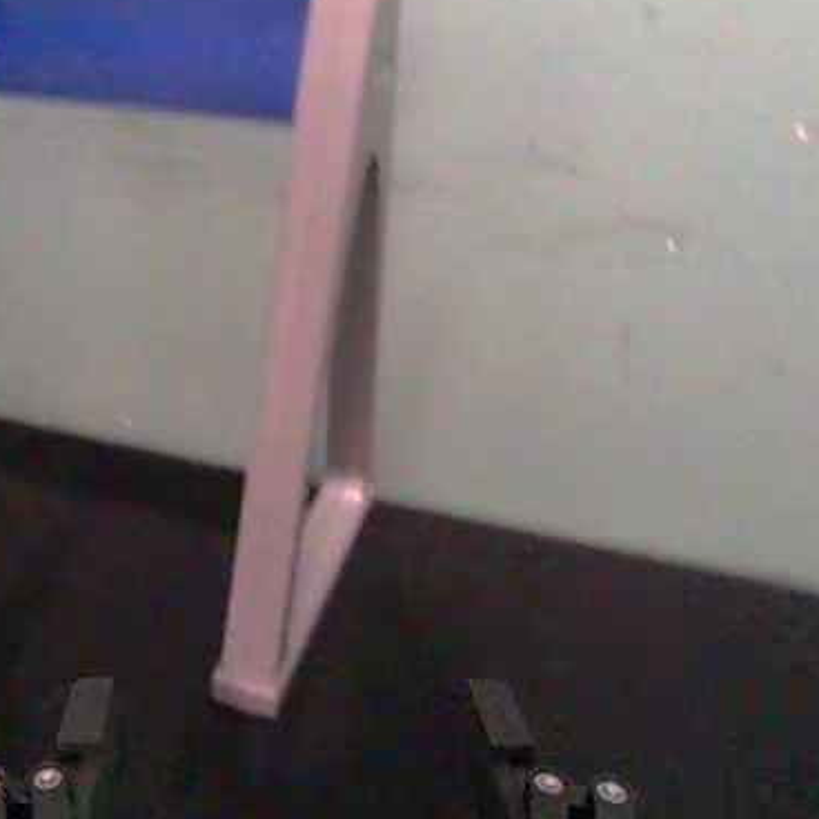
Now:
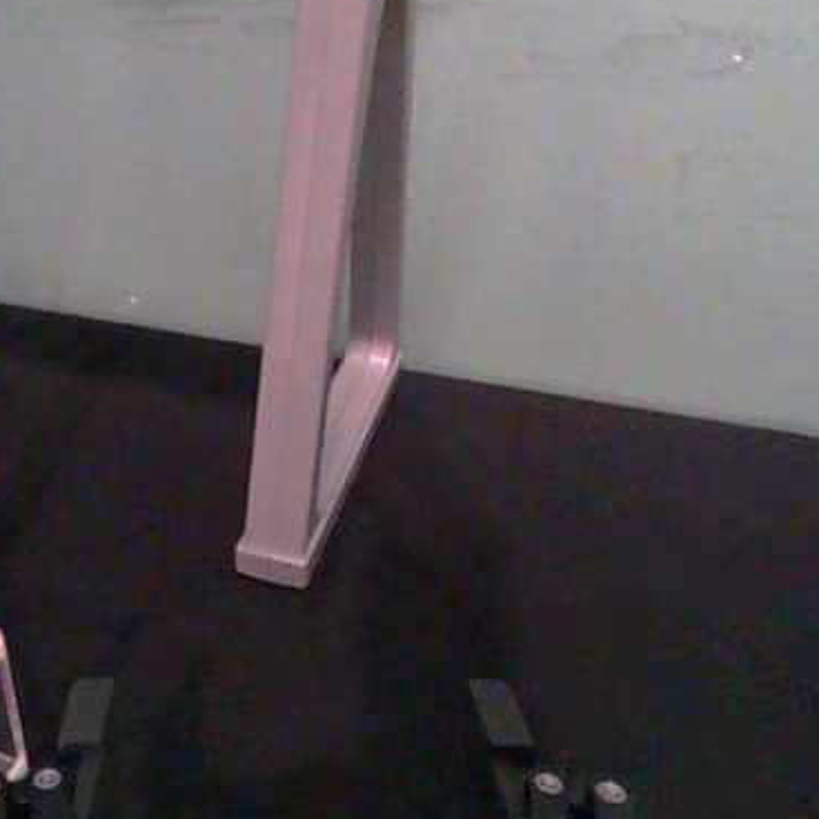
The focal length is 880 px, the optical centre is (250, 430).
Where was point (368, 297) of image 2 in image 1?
[343, 433]
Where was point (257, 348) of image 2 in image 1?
[239, 474]
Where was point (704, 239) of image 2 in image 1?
[647, 397]
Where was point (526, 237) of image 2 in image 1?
[488, 386]
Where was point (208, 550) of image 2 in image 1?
[188, 677]
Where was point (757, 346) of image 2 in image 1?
[697, 493]
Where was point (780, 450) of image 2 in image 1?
[717, 590]
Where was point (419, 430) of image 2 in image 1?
[387, 561]
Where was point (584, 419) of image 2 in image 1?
[539, 554]
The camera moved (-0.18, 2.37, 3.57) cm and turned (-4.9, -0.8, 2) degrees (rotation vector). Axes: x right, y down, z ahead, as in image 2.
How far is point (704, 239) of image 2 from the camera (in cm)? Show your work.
Same point in image 1: (647, 397)
Lens distortion: small
With the camera's turn undone = (647, 397) rotated by (4.9, 0.8, -2) degrees = (662, 306)
Disparity in y = 306 - 239 = 67 px
Pixels from centre = 306 - 430 = -124 px
Depth = (focal length × move down - pixels from centre × move ahead) / disparity = (880 × 2.37 - (-124) × 3.57) / 67 = (2085.6 - (-442.68)) / 67 = 2528.28 / 67 = 37.7 cm
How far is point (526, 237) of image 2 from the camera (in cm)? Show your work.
Same point in image 1: (488, 386)
Lens distortion: small
With the camera's turn undone = (488, 386) rotated by (4.9, 0.8, -2) degrees = (500, 301)
Disparity in y = 301 - 237 = 64 px
Pixels from centre = 301 - 430 = -129 px
Depth = (focal length × move down - pixels from centre × move ahead) / disparity = (880 × 2.37 - (-129) × 3.57) / 64 = (2085.6 - (-460.53)) / 64 = 2546.13 / 64 = 39.8 cm
